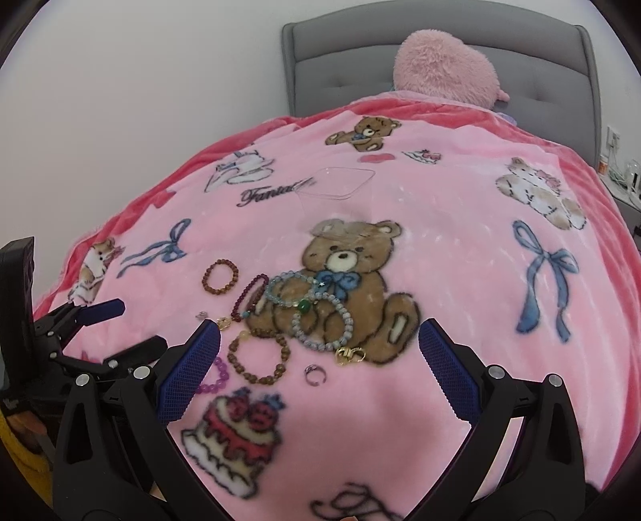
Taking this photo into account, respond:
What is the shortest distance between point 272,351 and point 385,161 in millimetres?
442

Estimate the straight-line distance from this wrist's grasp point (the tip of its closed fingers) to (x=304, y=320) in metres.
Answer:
0.13

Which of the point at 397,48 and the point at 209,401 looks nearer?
the point at 209,401

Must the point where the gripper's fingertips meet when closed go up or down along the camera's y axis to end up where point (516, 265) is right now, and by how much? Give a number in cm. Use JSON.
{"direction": "up", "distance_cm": 2.1}

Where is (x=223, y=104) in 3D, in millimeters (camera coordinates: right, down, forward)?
(-436, -685, 925)

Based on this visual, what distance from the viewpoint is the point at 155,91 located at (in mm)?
664

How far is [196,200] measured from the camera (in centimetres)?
53.3

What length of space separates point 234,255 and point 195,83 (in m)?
0.94

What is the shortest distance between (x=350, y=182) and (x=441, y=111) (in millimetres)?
473

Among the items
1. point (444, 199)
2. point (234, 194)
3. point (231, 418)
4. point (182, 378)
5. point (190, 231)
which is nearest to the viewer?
point (182, 378)

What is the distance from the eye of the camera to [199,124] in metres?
0.88

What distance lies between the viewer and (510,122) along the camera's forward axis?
534 millimetres

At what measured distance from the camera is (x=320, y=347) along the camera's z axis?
227 millimetres

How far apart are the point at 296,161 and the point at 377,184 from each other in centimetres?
24.1

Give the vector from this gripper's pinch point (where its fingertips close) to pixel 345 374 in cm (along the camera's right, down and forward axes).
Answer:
(2.3, 7.1, 7.1)

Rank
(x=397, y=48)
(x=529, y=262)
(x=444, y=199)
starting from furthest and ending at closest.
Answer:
(x=397, y=48), (x=444, y=199), (x=529, y=262)

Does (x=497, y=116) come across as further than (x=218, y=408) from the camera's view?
Yes

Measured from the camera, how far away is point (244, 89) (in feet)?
3.18

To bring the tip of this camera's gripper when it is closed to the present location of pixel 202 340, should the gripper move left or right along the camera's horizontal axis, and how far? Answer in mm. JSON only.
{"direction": "left", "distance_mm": 50}

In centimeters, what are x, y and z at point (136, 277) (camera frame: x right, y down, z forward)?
(-32.1, 4.3, 34.6)

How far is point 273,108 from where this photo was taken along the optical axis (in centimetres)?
114.1

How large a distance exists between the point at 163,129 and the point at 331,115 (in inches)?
26.59

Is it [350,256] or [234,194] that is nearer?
[350,256]

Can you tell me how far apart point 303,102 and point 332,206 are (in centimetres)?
101.2

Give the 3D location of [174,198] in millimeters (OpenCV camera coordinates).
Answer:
(-403, -153, 594)

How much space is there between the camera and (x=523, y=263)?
232mm

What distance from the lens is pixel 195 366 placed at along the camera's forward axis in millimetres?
83
